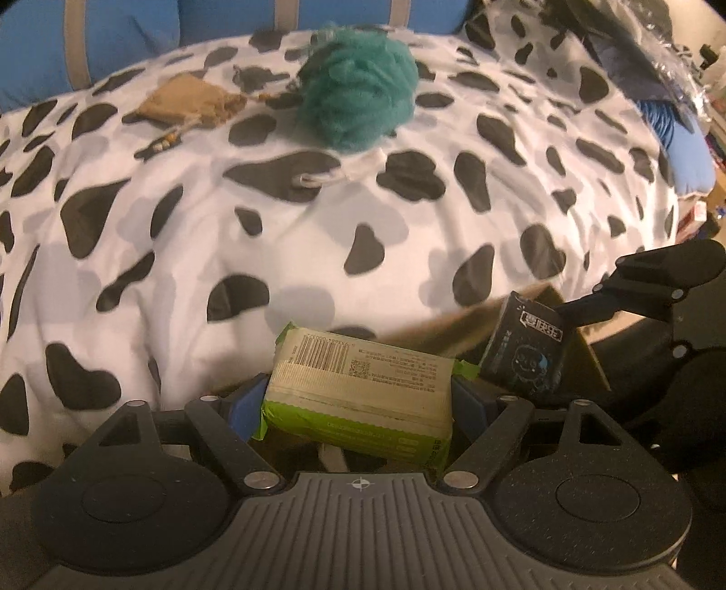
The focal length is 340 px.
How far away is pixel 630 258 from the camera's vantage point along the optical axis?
6.23 inches

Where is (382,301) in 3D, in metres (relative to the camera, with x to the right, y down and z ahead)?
(0.017, 0.000, 0.255)

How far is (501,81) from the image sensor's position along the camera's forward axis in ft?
1.413

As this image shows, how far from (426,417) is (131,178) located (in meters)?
0.320

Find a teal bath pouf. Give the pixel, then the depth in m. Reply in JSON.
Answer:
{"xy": [358, 91], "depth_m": 0.255}

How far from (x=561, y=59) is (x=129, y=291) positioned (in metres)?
0.739

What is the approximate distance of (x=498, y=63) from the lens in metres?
0.499

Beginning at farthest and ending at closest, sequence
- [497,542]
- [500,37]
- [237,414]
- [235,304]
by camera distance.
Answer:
[500,37] > [235,304] > [237,414] > [497,542]

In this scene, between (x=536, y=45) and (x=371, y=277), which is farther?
(x=536, y=45)

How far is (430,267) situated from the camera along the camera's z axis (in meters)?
0.271

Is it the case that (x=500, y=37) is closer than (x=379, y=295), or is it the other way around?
(x=379, y=295)

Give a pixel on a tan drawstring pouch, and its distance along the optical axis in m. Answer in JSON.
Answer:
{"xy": [190, 102], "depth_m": 0.302}

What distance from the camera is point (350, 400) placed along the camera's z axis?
0.428 ft

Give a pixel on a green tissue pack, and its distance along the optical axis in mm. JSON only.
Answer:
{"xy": [363, 386], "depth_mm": 135}

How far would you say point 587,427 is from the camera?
0.253 feet

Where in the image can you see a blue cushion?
(689, 154)

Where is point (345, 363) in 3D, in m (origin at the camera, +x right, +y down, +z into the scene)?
(-0.006, 0.026, 0.142)

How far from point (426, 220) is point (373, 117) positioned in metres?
0.110

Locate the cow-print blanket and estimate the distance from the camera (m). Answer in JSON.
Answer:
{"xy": [181, 253], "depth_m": 0.213}

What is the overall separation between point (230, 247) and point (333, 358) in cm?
13.4

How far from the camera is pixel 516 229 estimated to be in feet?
0.987

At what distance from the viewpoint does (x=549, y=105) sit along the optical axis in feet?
1.390
